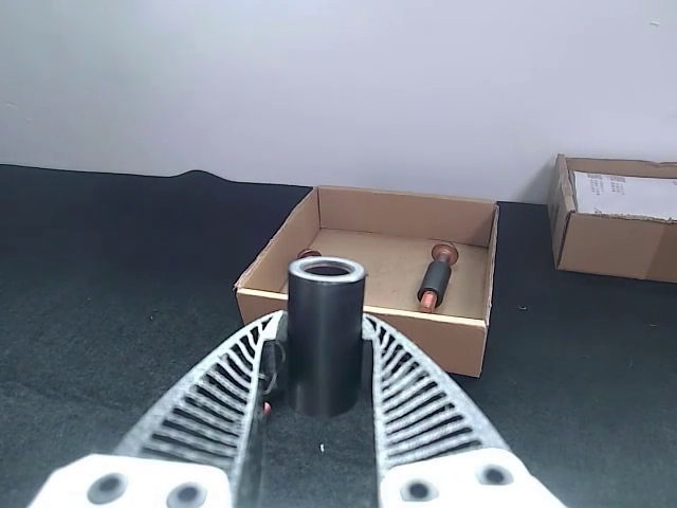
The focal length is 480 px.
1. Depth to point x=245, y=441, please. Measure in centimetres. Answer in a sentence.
Its depth is about 8.5 cm.
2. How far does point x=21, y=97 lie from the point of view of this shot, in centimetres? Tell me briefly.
About 57.4 cm.
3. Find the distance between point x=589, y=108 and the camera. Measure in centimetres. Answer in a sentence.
That's 42.5 cm.
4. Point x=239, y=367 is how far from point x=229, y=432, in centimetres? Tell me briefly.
Approximately 1.8 cm.
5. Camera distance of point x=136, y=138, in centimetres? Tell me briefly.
Looks like 56.3 cm.
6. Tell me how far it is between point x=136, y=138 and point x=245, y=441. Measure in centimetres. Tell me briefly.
54.9 cm or so.
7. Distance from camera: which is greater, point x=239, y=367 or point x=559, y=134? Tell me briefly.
point x=559, y=134
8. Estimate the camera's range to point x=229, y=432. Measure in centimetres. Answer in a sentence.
The camera is 8.8 cm from point x=229, y=432.
